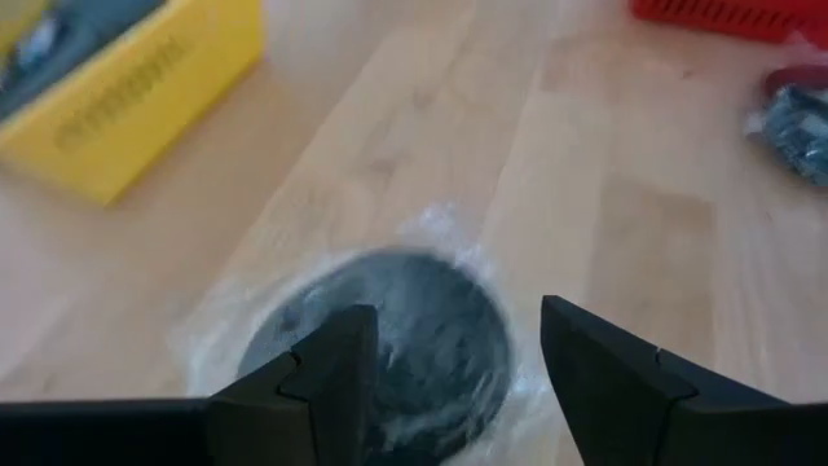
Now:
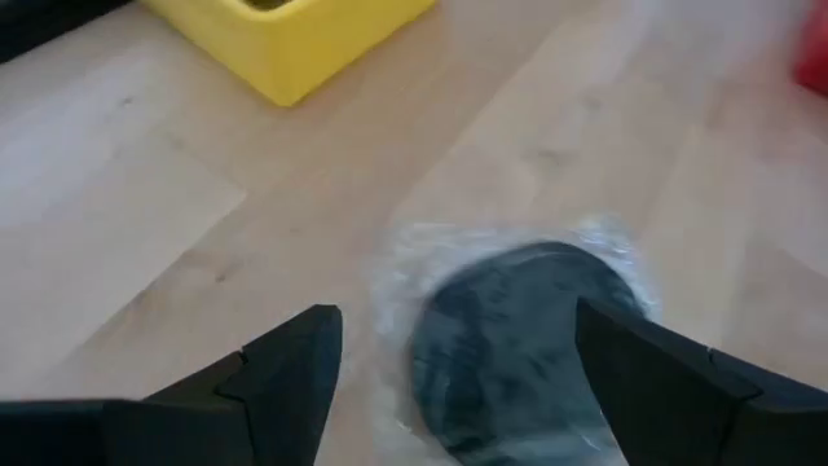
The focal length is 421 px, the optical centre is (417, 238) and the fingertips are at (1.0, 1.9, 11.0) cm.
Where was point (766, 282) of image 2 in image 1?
[626, 219]
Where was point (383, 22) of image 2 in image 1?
[199, 94]
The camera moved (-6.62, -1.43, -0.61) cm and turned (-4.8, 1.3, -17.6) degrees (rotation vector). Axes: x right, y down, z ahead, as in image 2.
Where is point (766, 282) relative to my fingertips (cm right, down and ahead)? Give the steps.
In image 1: (626, 219)
Lens distortion: small
Without the rotation = (626, 219) rotated by (4.8, -1.3, 17.6) degrees = (616, 247)
Parallax in x = 616 - 766 = -150 px
Pixels from centre = 616 - 417 = 199 px
Depth = (focal length * move right - pixels from centre * move ahead) / parallax = (421 * (-6.62) - 199 * (-0.61)) / (-150) = (-2787.02 - (-121.39)) / (-150) = -2665.63 / (-150) = 17.8 cm
Right of the camera ≈ 15.0 cm
Down from the camera ≈ 1.9 cm
From the fingertips = (right, down, depth) - fingertips = (15.0, 1.9, 17.8) - (1.0, 1.9, 11.0) = (14.0, 0.0, 6.8) cm
Is that point where the fingertips would close? no
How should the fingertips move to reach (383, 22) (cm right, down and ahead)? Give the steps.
In image 1: (199, 94)
Lens distortion: small
Without the rotation = (199, 94) rotated by (4.8, -1.3, 17.6) degrees = (240, -13)
Parallax in x = 240 - 383 = -143 px
Pixels from centre = 240 - 417 = -177 px
Depth = (focal length * move right - pixels from centre * move ahead) / parallax = (421 * (-6.62) - (-177) * (-0.61)) / (-143) = (-2787.02 - 107.97) / (-143) = -2894.99 / (-143) = 20.2 cm
Right of the camera = (x - centre x) * depth / focal length = (383 - 417) * 20.2 / 421 = -1.6 cm
Down from the camera = (y - centre y) * depth / focal length = (22 - 238) * 20.2 / 421 = -10.4 cm
From the fingertips = (right, down, depth) - fingertips = (-1.6, -10.4, 20.2) - (1.0, 1.9, 11.0) = (-2.6, -12.3, 9.2) cm
Is that point where the fingertips would close? no
